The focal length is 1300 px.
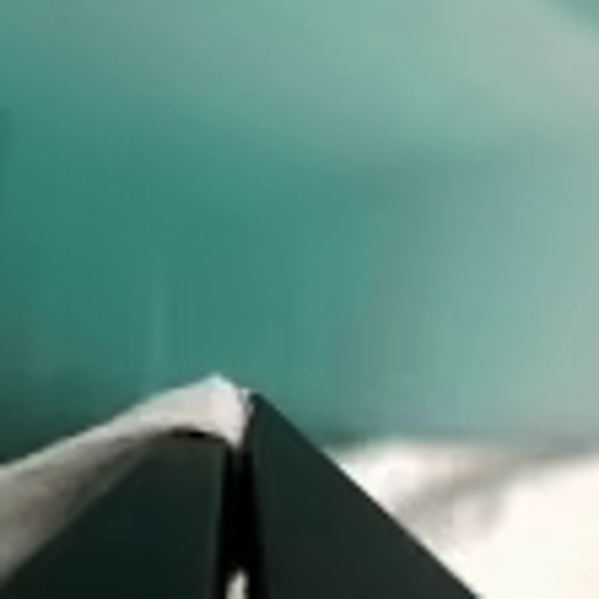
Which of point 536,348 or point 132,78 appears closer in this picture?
point 132,78

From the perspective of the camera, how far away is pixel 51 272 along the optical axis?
356 mm

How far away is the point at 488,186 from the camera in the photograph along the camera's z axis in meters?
0.522

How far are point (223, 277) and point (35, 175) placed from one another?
0.076 m

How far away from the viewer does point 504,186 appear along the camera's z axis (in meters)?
0.531

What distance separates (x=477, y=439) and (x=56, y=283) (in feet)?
0.655

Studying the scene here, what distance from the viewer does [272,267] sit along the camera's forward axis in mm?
422

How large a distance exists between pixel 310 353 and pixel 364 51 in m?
0.119

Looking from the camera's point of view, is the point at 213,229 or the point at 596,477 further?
the point at 596,477

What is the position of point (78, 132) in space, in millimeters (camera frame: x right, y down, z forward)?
(-63, -48, 368)

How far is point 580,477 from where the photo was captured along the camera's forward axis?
544 millimetres

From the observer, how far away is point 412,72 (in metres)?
0.494

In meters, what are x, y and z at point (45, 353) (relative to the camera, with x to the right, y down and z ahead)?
(-0.069, 0.015, 0.351)

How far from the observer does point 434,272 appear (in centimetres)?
48.7

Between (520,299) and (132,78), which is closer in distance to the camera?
(132,78)

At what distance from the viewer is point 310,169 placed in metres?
0.442

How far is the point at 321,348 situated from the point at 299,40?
10.7cm

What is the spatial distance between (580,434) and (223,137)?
0.224 m

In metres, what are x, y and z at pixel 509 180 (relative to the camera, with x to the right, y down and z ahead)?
(0.086, -0.049, 0.535)

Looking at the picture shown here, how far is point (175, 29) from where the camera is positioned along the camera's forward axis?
40.2 cm
